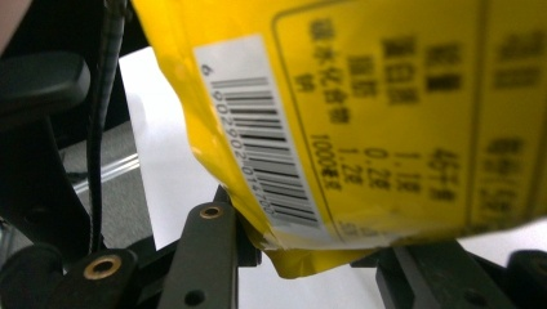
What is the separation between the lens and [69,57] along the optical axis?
25.9cm

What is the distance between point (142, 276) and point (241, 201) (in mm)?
30

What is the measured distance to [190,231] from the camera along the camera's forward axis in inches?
2.74

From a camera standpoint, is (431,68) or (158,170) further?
(158,170)

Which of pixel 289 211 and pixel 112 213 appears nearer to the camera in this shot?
pixel 289 211

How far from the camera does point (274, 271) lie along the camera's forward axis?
159 mm

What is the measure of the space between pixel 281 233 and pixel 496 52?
0.176 ft

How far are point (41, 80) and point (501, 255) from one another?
0.335 metres

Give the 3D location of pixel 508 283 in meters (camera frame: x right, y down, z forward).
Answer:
(0.052, 0.028, 0.061)

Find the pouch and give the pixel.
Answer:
[361, 122]

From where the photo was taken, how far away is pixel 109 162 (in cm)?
126.8

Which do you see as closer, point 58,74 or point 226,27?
point 226,27

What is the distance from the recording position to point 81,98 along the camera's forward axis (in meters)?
0.241

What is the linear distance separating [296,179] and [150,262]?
4.4 centimetres

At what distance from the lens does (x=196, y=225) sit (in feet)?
0.234

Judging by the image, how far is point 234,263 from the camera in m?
0.061

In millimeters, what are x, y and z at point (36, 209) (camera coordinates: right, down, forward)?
(-246, 57, 289)

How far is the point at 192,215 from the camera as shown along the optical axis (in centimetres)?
7.6
